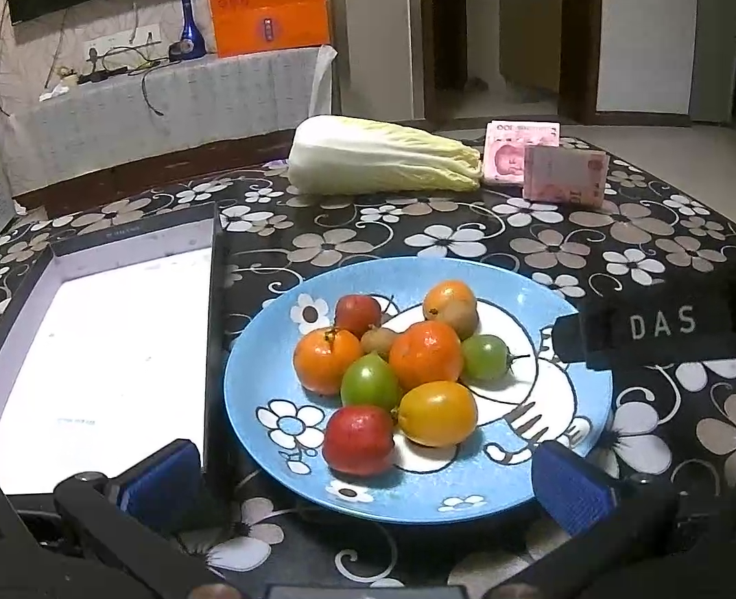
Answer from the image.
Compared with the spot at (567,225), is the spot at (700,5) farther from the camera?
yes
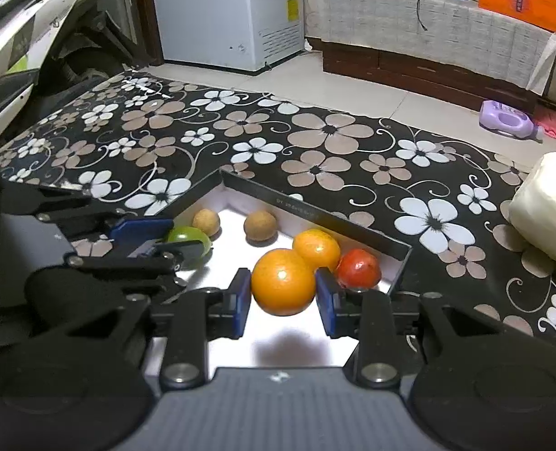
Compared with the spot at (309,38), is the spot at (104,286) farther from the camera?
no
